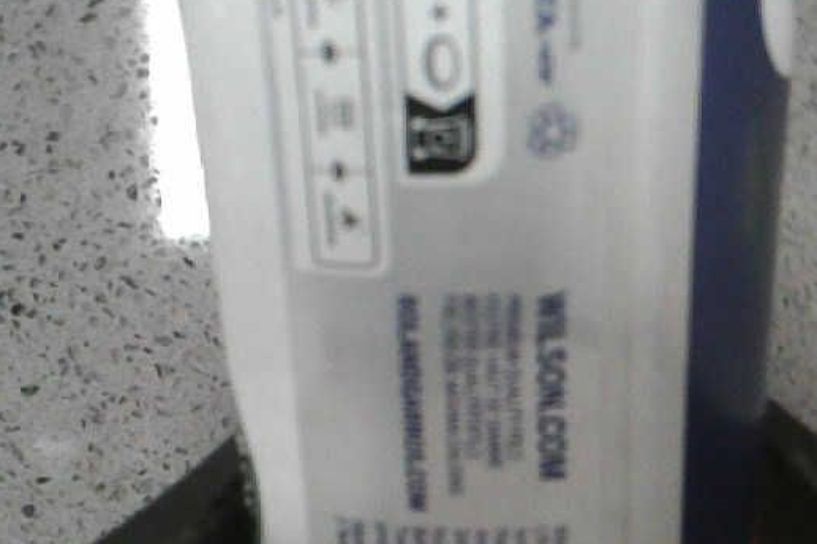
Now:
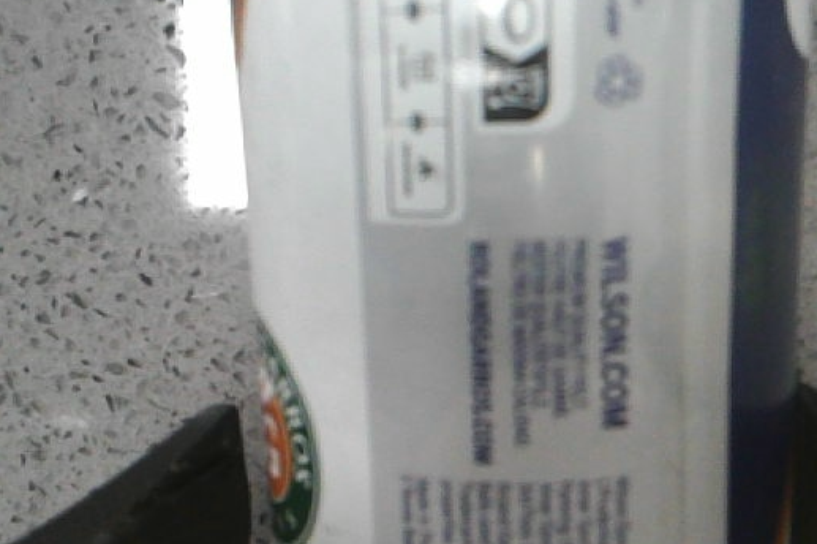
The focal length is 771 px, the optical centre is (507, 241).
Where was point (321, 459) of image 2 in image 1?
moved
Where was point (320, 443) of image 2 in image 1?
moved
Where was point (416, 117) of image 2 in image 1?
moved
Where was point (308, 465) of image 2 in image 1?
moved
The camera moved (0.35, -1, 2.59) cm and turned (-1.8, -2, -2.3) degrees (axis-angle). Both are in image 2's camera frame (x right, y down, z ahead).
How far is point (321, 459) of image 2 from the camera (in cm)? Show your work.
In image 1: it moved, so can't triangulate
Depth ≈ 8.1 cm
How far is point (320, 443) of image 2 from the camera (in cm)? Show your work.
In image 1: it moved, so can't triangulate
Depth ≈ 8.1 cm
